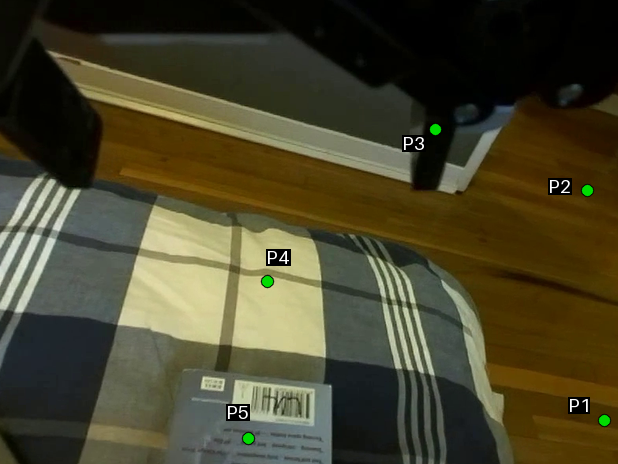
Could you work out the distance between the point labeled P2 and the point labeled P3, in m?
2.47 m

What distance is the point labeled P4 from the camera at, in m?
0.51 m

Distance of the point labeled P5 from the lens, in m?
0.40 m

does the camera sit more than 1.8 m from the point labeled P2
Yes

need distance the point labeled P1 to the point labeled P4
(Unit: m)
1.26 m

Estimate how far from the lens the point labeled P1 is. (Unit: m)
1.40 m

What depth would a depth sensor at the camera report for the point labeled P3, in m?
0.12 m

